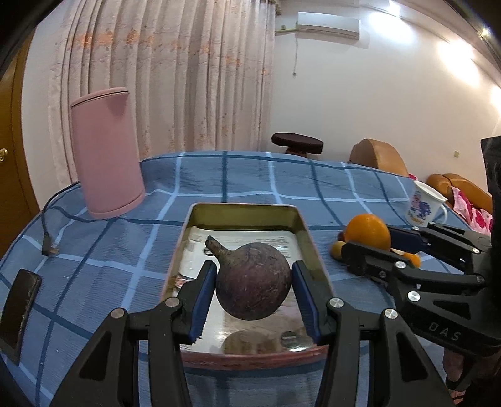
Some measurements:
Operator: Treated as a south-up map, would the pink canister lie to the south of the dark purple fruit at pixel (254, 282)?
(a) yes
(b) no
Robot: (a)
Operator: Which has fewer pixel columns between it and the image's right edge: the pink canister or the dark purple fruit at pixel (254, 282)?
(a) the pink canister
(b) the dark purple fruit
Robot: (b)
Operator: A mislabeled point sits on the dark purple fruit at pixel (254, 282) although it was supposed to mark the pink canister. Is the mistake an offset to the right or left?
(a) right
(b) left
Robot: (a)
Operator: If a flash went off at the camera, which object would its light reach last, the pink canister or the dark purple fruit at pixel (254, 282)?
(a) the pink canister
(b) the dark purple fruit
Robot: (a)
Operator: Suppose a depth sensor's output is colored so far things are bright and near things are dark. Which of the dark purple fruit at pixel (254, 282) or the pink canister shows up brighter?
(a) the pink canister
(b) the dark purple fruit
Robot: (a)
